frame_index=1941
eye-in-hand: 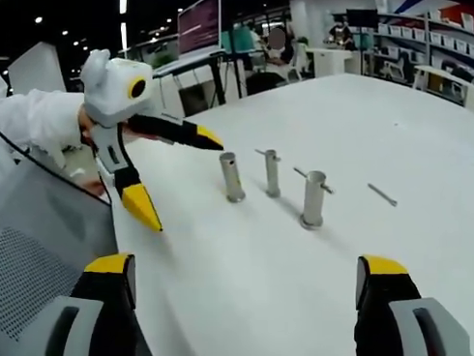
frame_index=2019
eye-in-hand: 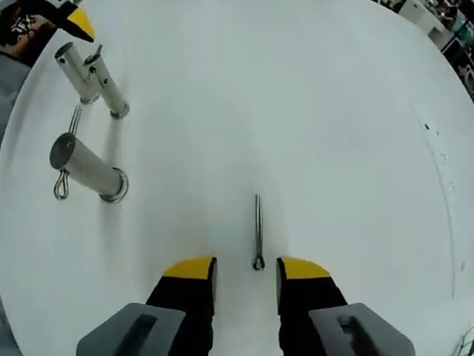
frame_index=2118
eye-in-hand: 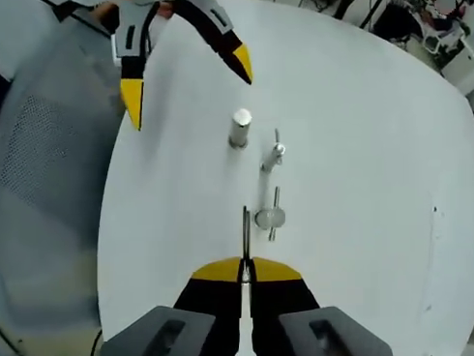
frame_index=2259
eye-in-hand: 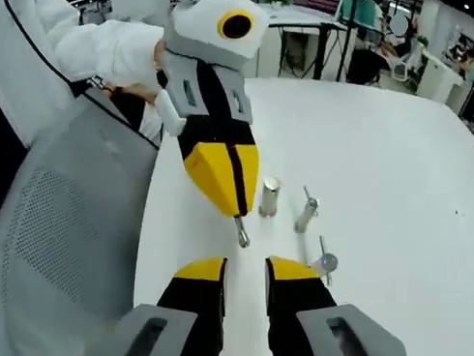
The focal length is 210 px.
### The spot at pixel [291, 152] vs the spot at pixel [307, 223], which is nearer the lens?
spot at pixel [307, 223]

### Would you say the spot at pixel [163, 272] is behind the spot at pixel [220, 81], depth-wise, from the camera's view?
Yes.

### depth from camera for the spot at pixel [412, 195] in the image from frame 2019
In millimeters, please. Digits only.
156

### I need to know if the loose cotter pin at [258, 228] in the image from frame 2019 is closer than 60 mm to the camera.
No.

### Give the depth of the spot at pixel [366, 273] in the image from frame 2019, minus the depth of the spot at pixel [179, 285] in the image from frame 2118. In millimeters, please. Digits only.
-90

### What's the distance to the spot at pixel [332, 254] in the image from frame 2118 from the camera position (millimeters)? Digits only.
241

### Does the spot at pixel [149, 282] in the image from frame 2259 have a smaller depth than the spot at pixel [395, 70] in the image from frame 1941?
Yes.

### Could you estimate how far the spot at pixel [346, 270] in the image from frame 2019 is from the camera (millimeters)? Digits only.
130

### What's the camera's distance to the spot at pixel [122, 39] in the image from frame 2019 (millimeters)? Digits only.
185

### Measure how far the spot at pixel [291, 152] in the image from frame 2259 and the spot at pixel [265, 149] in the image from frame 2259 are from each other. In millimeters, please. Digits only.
45

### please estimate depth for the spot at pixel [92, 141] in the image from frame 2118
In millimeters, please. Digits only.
247

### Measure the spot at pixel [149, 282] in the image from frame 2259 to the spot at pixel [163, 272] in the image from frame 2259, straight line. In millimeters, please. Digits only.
23

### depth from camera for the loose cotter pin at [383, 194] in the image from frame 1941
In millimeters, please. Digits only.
224

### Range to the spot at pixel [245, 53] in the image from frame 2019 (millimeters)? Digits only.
186

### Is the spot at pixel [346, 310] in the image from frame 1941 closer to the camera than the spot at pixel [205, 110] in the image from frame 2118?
Yes.

